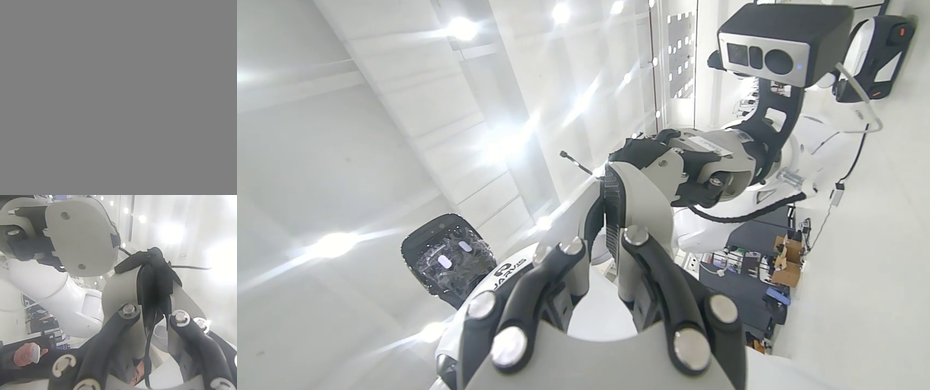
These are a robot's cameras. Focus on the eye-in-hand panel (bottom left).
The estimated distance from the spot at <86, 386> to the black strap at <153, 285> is 2.8 in.
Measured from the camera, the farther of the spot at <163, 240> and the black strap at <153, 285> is the spot at <163, 240>.
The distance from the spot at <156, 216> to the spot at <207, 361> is 216.1 in.
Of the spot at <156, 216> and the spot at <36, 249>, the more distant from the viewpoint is the spot at <156, 216>.
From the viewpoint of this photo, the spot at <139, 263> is 4.8 in away.
